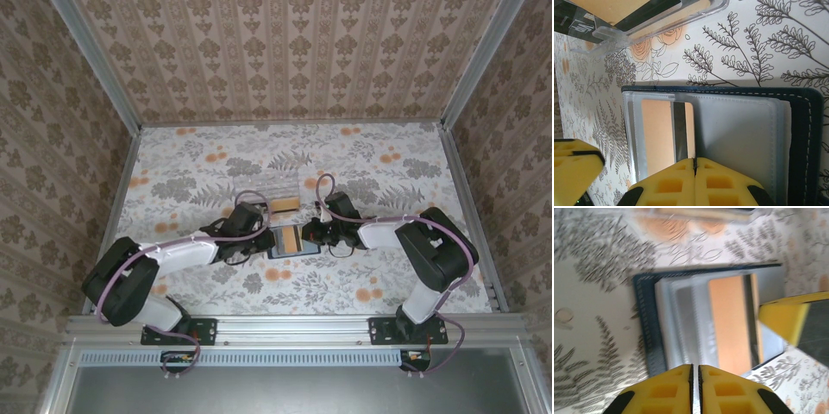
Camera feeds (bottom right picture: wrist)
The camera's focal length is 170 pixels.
<question>Which direction along each gripper axis, and how far, to get the fingertips on the orange-tan credit card at <730, 324> (cm)?</question>
<answer>Go 2.9 cm to the right, 0.3 cm up and 4.9 cm forward.</answer>
